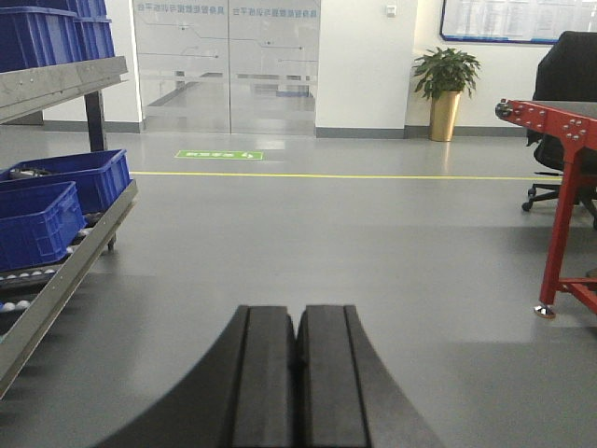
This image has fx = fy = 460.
Can you see whether the roller rack at (x=65, y=281) or the black office chair at (x=569, y=61) is farther from the camera? Reply in plain English.
Looks like the black office chair.
Can you see whether the spot at pixel (x=226, y=178) or the spot at pixel (x=518, y=265) is farther from the camera? Reply in plain English.
Looks like the spot at pixel (x=226, y=178).
Can you see whether the spot at pixel (x=327, y=246) or the spot at pixel (x=38, y=30) is farther from the camera? Reply in plain English.
Looks like the spot at pixel (x=327, y=246).
Can you see whether the spot at pixel (x=482, y=258) or the spot at pixel (x=40, y=348) is farther from the camera? Reply in plain English.
Looks like the spot at pixel (x=482, y=258).
Compute the norm of the vector from the black office chair at (x=569, y=61) to the roller rack at (x=65, y=281). Reply in plain English.
Around 2.95m.
Please report the distance between the lens and the spot at pixel (x=358, y=180). Reply in plain English.
About 3.33m.
